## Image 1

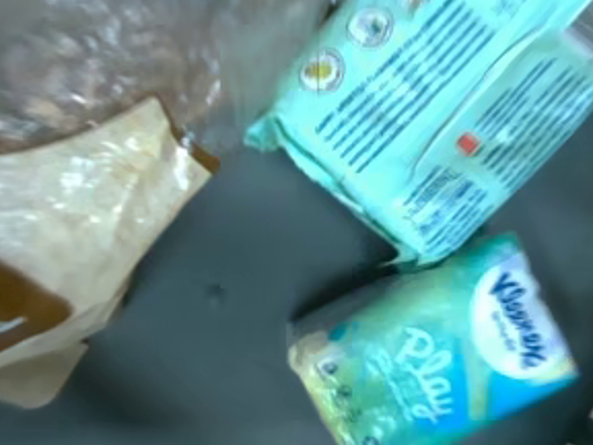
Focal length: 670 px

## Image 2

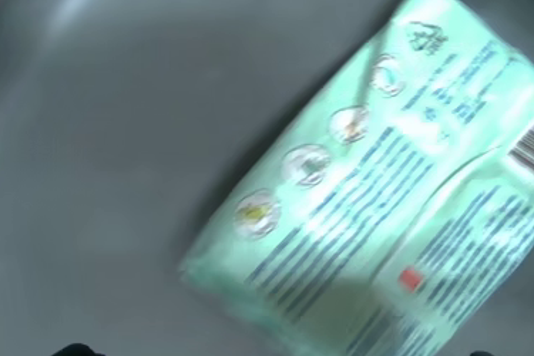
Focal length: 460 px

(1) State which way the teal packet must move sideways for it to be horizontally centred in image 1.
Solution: left
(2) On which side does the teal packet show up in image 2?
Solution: right
